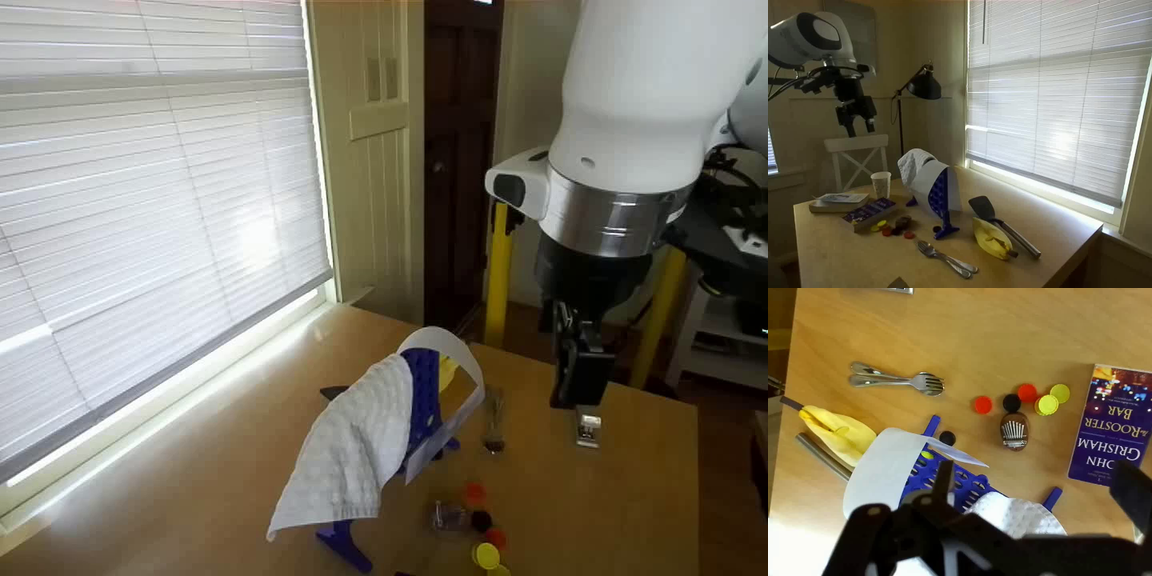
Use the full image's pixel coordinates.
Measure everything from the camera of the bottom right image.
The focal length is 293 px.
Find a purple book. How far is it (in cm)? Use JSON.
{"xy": [1117, 424], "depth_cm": 45.2}
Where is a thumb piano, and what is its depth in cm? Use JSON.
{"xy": [1015, 431], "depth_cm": 49.7}
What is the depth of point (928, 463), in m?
0.390
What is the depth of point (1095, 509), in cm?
53.7
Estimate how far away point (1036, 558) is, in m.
0.075
